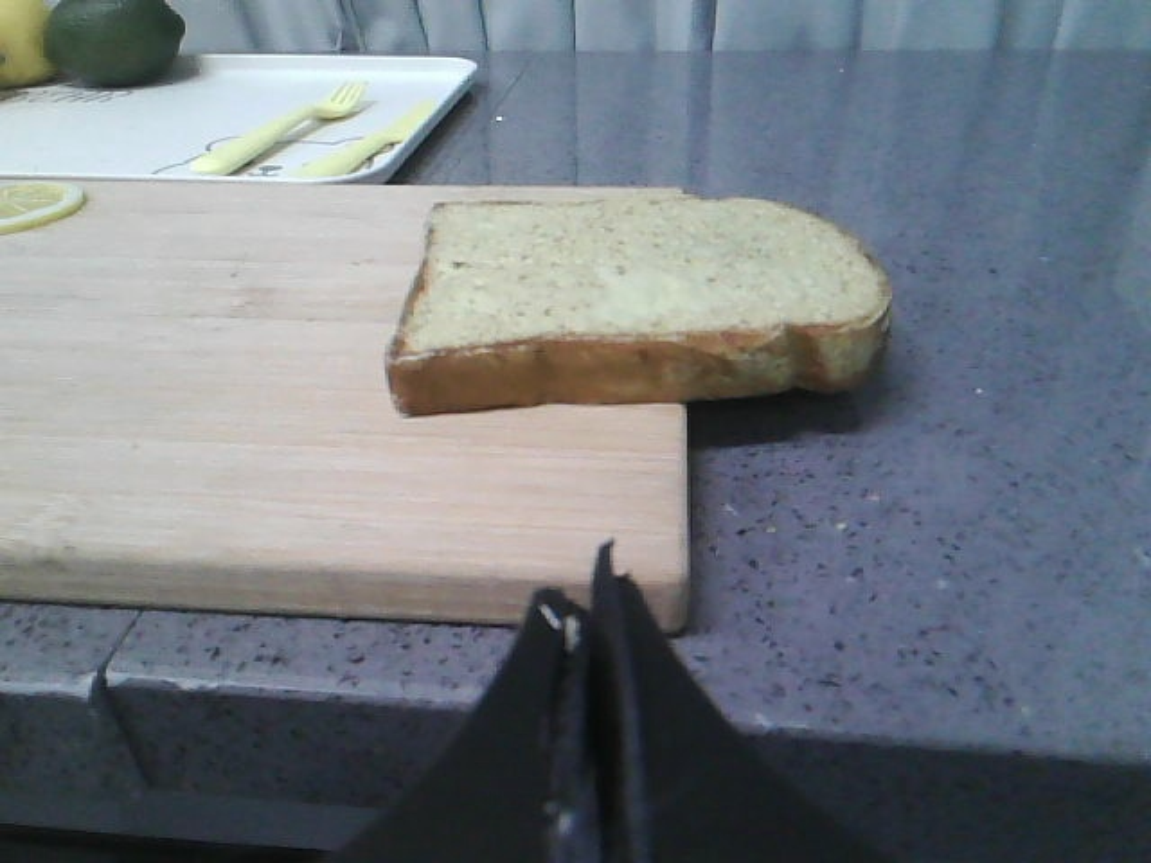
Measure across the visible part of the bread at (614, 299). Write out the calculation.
True span ≈ 14.0 cm
Edge pixels: (404, 310), (889, 286)
Span in pixels = √((889 - 404)² + (310 - 286)²) = 486 px
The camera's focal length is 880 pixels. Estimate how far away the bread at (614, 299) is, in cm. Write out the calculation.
Depth = focal length · true span / span in pixels = 880 · 14.0 / 486 = 25.3 cm
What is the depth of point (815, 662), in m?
0.183
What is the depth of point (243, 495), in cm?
20.9
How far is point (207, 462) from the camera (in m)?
0.220
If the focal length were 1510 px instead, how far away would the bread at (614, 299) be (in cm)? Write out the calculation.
Depth = focal length · true span / span in pixels = 1510 · 14.0 / 486 = 43.5 cm
